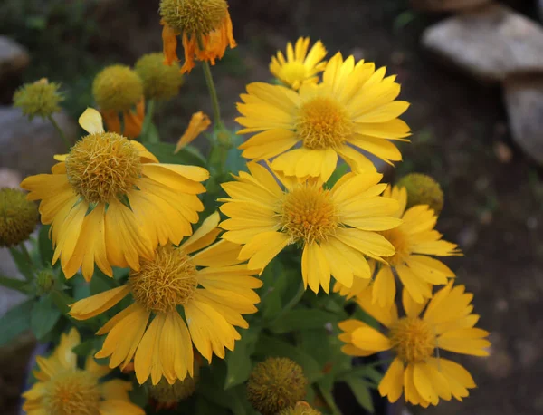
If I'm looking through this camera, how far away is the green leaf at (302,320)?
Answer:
Looks like 15.0 inches.
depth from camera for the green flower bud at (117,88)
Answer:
The depth is 15.5 inches.
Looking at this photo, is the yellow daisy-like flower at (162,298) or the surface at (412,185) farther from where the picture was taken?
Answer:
I'd go with the surface at (412,185).
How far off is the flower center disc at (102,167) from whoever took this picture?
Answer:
It's 12.5 inches away.
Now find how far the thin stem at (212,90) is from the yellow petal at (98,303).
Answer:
Straight line: 4.0 inches.
